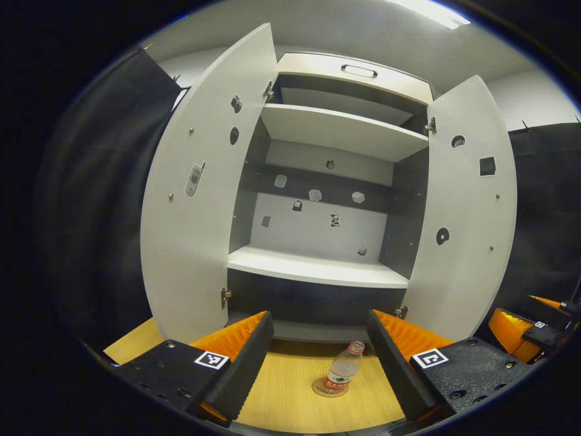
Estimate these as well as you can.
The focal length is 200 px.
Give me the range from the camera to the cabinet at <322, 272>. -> It's about 0.460 m away.
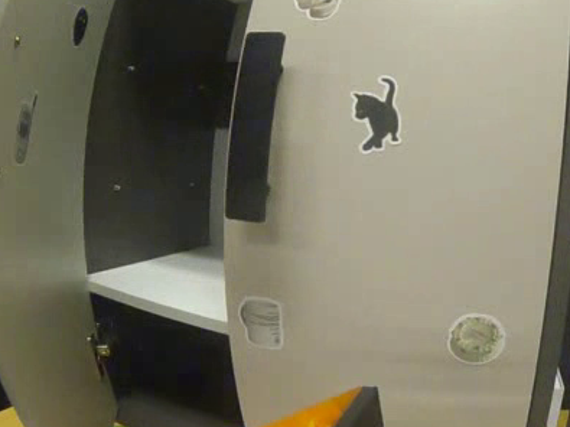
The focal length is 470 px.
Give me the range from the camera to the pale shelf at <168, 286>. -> It's about 0.551 m away.
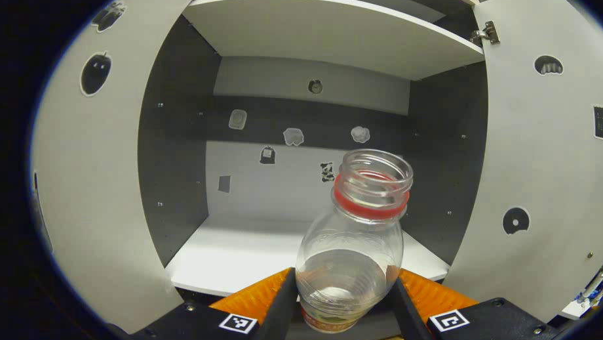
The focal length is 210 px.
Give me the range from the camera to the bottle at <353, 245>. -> It's about 0.098 m away.
